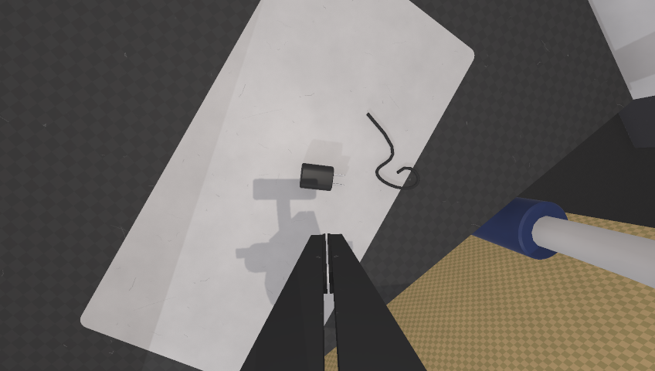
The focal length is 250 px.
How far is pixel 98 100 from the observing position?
0.286 m

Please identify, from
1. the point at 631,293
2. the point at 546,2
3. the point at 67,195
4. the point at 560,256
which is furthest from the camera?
the point at 560,256

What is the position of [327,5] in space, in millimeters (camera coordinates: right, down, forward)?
(0, -228, 317)

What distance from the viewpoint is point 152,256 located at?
1.013ft

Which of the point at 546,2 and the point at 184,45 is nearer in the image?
the point at 184,45

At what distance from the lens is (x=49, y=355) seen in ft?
0.983

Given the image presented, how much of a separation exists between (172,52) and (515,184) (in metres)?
0.504

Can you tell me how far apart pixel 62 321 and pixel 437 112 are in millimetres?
545

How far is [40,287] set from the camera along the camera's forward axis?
29.2cm

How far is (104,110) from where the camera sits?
287mm

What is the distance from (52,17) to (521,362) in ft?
2.821

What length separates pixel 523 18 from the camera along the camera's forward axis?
363 millimetres

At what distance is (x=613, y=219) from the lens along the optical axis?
1.299 metres

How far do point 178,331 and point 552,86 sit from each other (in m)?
0.634

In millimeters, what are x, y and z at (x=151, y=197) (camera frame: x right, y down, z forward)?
(-213, 15, 303)

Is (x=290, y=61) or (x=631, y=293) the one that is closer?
(x=290, y=61)

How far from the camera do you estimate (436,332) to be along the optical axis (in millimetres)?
623
